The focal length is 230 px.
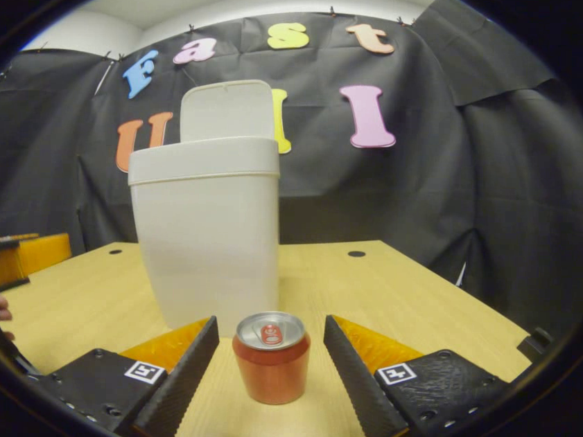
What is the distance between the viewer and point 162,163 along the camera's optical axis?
213 millimetres

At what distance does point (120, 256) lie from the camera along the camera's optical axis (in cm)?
59.4

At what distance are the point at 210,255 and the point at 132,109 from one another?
3.495ft

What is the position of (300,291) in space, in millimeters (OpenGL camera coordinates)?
(20, -164, -419)

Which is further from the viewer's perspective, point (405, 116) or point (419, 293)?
point (405, 116)

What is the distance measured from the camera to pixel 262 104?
0.38m

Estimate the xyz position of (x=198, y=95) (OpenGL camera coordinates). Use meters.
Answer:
(-0.184, 0.290, -0.359)

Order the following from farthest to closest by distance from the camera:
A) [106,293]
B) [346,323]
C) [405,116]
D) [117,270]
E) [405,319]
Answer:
[405,116]
[117,270]
[106,293]
[405,319]
[346,323]

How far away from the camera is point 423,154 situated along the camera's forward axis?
2.195 ft

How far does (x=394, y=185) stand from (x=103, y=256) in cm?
109.4

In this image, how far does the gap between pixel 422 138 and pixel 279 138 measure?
0.53 metres

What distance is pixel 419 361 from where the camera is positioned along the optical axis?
65mm

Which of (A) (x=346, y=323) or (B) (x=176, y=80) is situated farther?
(B) (x=176, y=80)

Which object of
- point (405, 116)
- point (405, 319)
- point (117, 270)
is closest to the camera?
point (405, 319)

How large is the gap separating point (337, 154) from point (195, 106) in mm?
489

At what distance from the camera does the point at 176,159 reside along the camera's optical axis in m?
0.21

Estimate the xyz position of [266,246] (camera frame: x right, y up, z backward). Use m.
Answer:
(-0.029, -0.038, -0.257)

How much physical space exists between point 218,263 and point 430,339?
0.32 metres

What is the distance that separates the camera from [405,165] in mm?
687

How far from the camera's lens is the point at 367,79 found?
25.86 inches

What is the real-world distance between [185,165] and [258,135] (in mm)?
213

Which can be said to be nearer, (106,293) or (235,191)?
(235,191)

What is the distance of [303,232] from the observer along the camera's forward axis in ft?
2.49
